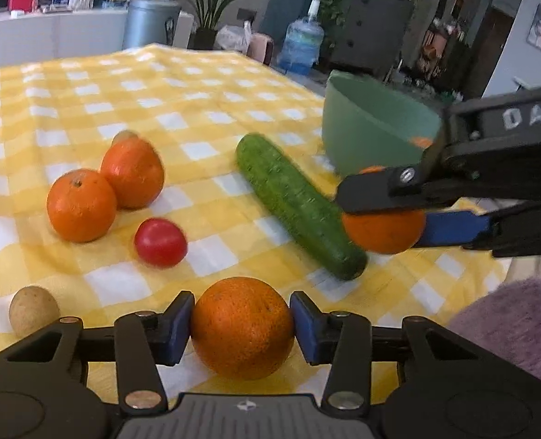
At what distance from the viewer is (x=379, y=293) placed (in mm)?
229

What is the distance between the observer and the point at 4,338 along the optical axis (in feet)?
0.391

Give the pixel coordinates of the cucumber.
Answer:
(298, 205)

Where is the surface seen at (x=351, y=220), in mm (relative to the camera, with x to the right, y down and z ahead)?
(36, 0, 152)

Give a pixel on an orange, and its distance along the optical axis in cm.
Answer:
(242, 327), 11.8 cm

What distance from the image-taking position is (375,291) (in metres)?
0.228

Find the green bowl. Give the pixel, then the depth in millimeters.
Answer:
(374, 131), 271 millimeters

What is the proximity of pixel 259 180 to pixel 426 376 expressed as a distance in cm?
20.7

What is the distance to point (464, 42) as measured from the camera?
407.1 centimetres

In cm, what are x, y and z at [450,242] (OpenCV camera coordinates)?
(9.2, 1.2, 16.0)

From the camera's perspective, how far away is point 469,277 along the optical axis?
0.280 meters

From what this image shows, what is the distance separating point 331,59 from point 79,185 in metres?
2.821

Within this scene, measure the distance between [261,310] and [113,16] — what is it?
1.687 meters

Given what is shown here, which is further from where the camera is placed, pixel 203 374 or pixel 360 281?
pixel 360 281

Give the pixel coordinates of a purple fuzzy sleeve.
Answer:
[522,348]

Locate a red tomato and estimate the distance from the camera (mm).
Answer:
(160, 242), 182 mm

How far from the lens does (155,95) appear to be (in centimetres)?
37.3

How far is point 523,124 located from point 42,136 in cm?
32.1

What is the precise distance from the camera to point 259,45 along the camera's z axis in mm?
1998

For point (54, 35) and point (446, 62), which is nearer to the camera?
point (54, 35)

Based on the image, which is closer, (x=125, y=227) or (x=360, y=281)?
(x=125, y=227)

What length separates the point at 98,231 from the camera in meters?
0.179
